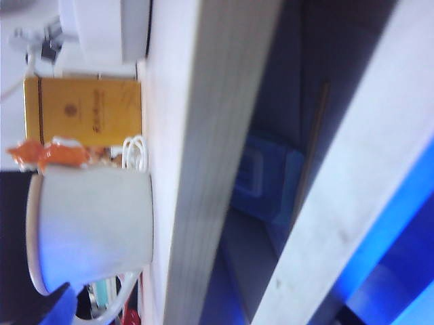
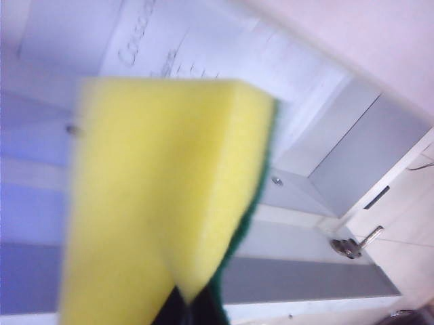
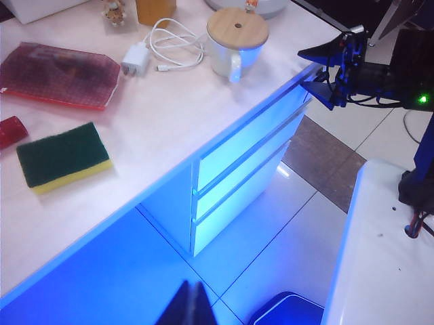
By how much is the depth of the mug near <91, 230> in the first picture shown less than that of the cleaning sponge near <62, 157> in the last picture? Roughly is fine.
20 cm.
